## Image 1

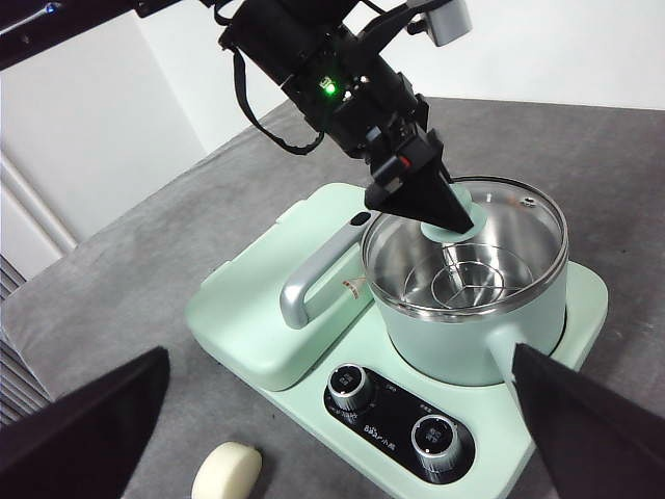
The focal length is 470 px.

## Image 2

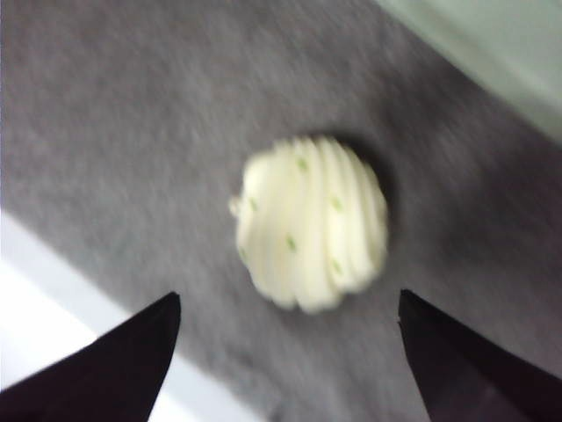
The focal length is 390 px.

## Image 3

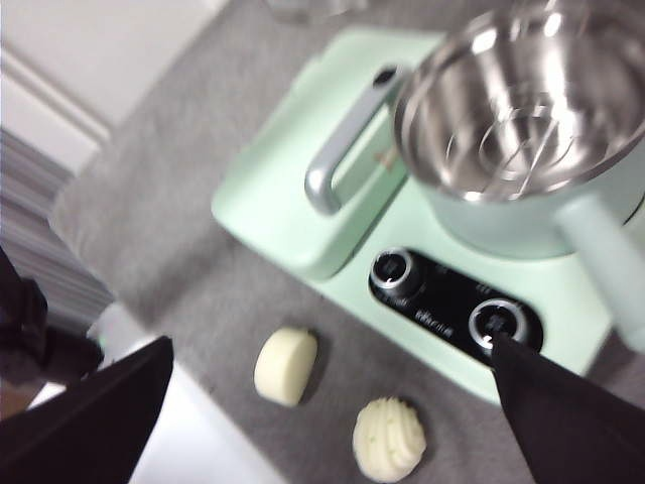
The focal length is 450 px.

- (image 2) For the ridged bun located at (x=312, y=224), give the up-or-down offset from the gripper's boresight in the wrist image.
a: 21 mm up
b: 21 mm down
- a: 21 mm up
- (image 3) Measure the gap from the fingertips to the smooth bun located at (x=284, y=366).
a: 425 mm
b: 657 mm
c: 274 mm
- c: 274 mm
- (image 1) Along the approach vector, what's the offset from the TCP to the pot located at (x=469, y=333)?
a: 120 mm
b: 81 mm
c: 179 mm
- c: 179 mm
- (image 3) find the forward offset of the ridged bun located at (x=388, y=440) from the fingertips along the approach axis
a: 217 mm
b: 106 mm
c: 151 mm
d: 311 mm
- c: 151 mm
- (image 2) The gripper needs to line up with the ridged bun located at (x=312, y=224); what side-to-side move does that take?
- 7 mm right.
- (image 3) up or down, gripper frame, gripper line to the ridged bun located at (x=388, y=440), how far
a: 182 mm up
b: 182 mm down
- b: 182 mm down
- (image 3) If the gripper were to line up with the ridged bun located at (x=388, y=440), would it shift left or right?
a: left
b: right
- b: right
